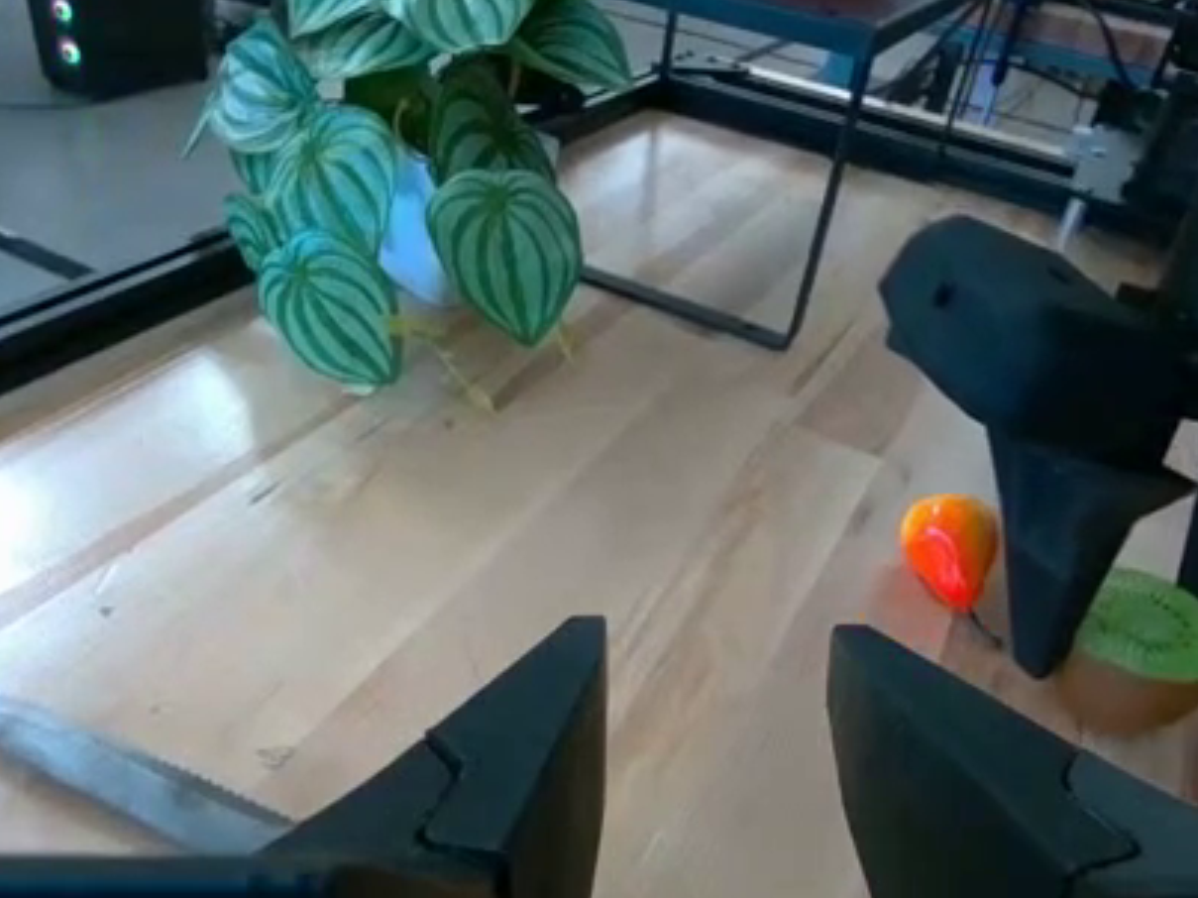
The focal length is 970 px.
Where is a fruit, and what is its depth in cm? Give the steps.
Location: (1151, 655)
Edges: (1112, 733), (1183, 592)
Apparent span = √((1183 − 1112)² + (733 − 592)²) = 158 px
Physical span ≈ 4.6 cm
Depth = focal length × physical span / apparent span = 970 × 4.6 / 158 = 28.2 cm
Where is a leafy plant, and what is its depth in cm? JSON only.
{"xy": [432, 40], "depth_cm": 34.2}
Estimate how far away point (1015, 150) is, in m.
0.71
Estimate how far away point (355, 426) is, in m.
0.35
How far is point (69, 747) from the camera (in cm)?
22.3
